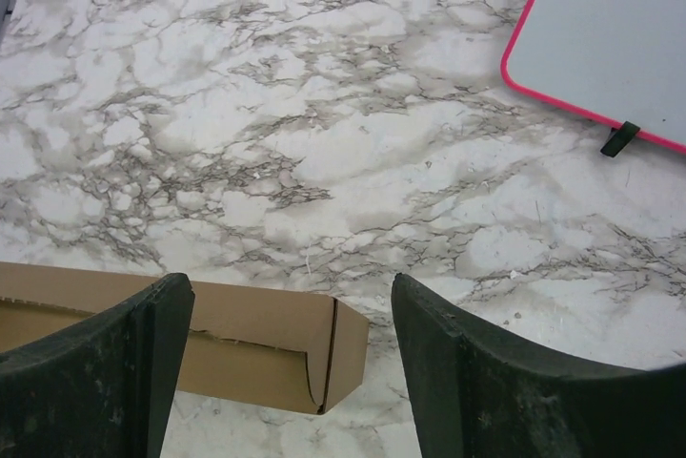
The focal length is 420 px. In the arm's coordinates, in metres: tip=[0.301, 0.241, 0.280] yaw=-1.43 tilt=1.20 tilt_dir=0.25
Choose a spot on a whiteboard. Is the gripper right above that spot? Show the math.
Whiteboard: pixel (606, 57)
Going straight down, the gripper lands at: (333, 311)
Offset right in the picture ≈ 0.218 m
Offset up in the picture ≈ 0.221 m
Picture right, in the arm's axes = (cos(yaw), sin(yaw)) = (cos(-1.43), sin(-1.43)) = (0.140, -0.990)
Picture up, in the arm's axes = (-sin(yaw), cos(yaw)) = (0.990, 0.140)
Move = offset right × picture right + offset up × picture up = 0.218 × (0.140, -0.990) + 0.221 × (0.990, 0.140) = (0.249, -0.185) m
Target = tip + move = (0.301, 0.241) + (0.249, -0.185) = (0.550, 0.056) m
Distance to move = √(0.249² + (-0.185)²) = 0.310 m
Lined up (within 0.02 m)? 0.310 ≥ 0.02, so no
